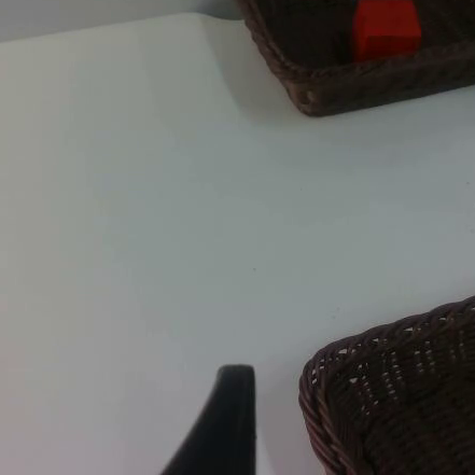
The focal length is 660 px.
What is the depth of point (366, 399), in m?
0.421
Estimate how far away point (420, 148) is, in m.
0.587
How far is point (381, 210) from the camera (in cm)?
54.5
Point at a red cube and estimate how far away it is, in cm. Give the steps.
Location: (386, 30)
Edge pixels: (352, 29), (420, 29)
Size in the image = 420 - 352 = 68 px
Real size ≈ 5.9 cm
Depth = focal length · real size / size in the image = 660 · 5.9 / 68 = 57.3 cm
